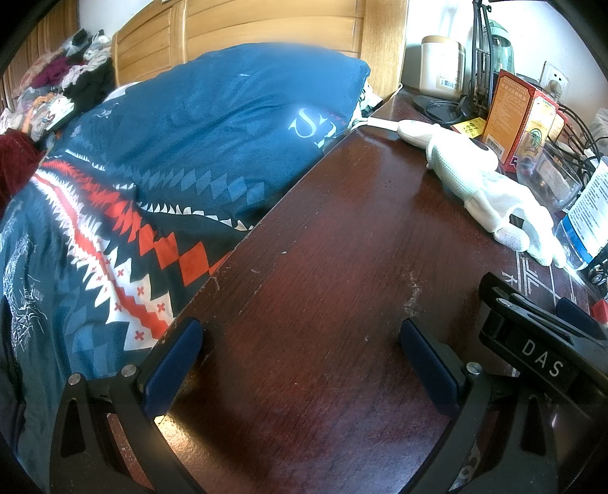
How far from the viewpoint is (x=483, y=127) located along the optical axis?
0.484ft

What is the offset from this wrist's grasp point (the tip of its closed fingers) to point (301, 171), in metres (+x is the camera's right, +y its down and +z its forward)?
(-0.001, -0.083, 0.000)

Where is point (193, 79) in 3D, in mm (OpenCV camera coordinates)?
(-86, -137, 130)

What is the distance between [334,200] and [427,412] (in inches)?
3.49

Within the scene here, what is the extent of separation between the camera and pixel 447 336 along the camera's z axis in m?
0.06

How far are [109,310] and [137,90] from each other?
0.636 feet

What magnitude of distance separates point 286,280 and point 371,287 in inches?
1.11

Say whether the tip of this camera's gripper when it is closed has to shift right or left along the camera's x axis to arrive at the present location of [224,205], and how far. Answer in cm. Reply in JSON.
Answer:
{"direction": "left", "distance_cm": 4.4}

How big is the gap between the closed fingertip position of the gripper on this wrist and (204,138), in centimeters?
12.9

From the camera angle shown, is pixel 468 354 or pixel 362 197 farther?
pixel 362 197

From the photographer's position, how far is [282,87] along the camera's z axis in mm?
129

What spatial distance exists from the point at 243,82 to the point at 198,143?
55mm

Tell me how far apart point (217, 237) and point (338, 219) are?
0.07 m

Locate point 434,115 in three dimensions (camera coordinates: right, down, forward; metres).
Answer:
(0.121, -0.129, 0.165)

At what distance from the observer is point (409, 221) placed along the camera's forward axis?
0.09 metres

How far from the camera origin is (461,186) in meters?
0.09

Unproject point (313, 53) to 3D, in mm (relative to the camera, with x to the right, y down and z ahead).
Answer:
(8, -160, 136)

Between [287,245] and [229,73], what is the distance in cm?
14.9

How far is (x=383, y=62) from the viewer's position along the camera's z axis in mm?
198

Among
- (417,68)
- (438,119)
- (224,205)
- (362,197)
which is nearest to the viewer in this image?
(362,197)

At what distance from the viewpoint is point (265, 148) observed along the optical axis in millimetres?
127

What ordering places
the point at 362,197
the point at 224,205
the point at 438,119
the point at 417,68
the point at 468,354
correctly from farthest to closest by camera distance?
the point at 417,68 → the point at 438,119 → the point at 224,205 → the point at 362,197 → the point at 468,354

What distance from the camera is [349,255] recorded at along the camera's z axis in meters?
0.08

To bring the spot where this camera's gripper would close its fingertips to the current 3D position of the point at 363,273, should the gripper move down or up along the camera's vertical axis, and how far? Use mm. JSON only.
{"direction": "up", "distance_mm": 28}

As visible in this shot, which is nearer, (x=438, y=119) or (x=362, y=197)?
(x=362, y=197)

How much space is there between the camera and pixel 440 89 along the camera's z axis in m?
0.18

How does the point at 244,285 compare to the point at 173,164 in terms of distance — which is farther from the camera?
the point at 173,164
